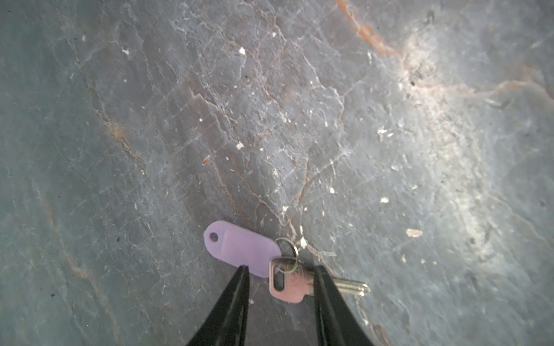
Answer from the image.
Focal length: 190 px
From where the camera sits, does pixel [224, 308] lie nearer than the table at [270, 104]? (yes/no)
Yes

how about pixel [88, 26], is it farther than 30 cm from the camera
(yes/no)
No

